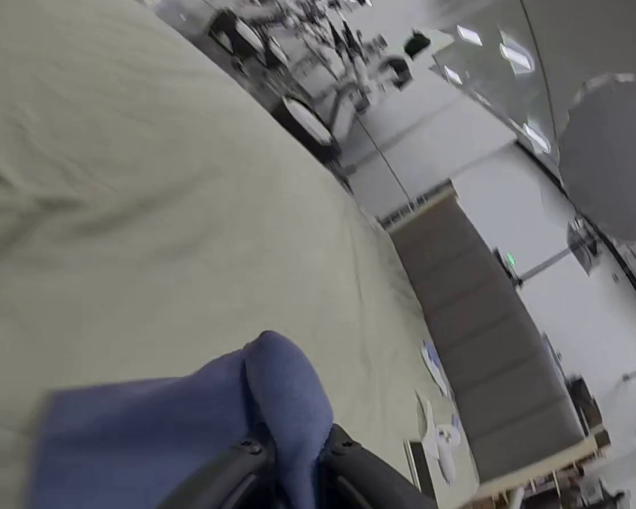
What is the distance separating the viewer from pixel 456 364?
99.6cm

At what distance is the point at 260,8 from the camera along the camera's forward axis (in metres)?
2.981

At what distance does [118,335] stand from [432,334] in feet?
3.567

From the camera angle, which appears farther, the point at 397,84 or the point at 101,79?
the point at 397,84

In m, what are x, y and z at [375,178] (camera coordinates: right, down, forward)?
(0.625, -0.839, 3.473)

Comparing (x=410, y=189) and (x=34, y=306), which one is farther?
(x=410, y=189)

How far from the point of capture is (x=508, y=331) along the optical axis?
945 mm

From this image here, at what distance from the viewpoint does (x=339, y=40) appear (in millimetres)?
2295

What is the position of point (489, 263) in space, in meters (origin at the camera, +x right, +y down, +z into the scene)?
(0.639, 0.024, 1.107)

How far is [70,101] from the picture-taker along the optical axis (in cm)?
28.5

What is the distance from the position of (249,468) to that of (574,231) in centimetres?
793.6

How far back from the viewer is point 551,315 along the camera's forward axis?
560.3cm

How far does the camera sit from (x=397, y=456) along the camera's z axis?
0.452m

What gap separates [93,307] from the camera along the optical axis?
0.203m

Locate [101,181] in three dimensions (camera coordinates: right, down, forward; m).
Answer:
(-0.215, -0.078, 0.274)

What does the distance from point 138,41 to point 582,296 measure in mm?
7728

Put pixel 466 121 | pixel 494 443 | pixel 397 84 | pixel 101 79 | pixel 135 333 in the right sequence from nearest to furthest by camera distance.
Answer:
pixel 135 333 → pixel 101 79 → pixel 494 443 → pixel 397 84 → pixel 466 121

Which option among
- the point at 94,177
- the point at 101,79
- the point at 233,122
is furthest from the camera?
the point at 233,122

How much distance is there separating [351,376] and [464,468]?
55.8cm

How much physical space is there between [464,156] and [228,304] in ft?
10.023

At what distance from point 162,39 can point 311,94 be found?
15.915ft

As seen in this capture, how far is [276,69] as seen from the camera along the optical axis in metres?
4.437
